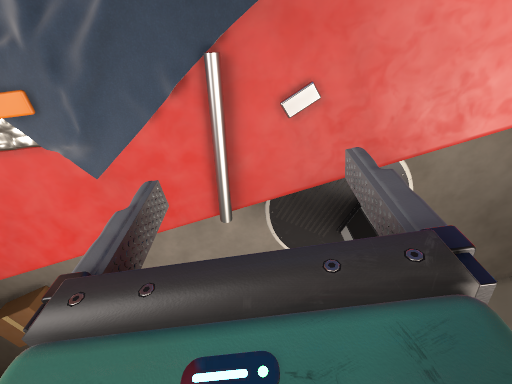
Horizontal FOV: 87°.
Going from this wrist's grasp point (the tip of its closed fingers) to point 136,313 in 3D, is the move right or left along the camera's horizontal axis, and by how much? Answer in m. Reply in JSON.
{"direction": "left", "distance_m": 0.028}

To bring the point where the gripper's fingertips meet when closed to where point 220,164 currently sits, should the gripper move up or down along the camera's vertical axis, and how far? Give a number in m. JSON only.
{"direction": "up", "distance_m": 0.031}

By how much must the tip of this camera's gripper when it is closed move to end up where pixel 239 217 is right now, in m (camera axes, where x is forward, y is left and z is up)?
(1.237, 0.083, -0.140)

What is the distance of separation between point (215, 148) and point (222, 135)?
0.069 feet

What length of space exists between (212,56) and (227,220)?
23.2 cm

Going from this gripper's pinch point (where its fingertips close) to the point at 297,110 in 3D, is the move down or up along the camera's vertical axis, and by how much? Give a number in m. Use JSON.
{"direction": "up", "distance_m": 0.099}

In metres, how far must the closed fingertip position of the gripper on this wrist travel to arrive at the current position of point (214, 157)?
0.226

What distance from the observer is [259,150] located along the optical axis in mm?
392

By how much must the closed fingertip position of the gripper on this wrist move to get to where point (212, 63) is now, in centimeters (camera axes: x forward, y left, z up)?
(15.2, 4.8, 14.2)

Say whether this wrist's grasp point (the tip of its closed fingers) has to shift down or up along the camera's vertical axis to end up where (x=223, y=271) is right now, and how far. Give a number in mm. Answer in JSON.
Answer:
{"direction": "down", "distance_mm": 30}

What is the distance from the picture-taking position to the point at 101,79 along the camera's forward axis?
0.337 metres

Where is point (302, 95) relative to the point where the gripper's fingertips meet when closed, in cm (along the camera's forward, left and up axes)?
(18.3, -6.2, 11.6)

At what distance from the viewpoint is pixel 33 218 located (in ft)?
1.448

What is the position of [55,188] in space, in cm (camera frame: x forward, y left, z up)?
(41.5, 30.7, 0.5)

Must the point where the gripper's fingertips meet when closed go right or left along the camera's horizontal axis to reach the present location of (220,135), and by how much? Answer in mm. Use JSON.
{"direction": "left", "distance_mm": 45}

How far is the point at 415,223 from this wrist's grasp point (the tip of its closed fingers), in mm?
93

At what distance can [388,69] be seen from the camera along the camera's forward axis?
34.2 cm

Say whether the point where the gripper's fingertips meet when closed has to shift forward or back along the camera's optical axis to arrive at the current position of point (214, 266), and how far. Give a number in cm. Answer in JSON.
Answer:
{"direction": "back", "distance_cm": 8.7}

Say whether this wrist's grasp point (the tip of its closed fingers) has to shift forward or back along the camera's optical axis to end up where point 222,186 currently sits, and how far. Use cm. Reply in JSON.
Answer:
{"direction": "forward", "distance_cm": 23.3}
